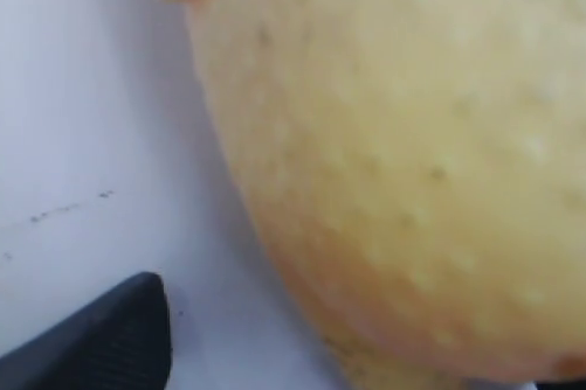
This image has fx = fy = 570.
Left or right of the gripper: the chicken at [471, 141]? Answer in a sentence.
To center on the chicken at [471, 141], the arm must translate right.
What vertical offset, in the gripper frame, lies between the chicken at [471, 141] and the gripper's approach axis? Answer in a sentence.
In tool coordinates, the vertical delta from the gripper's pointing axis to the chicken at [471, 141] is 6 centimeters up.
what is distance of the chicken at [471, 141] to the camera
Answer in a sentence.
The chicken at [471, 141] sits 6 centimeters from the camera.
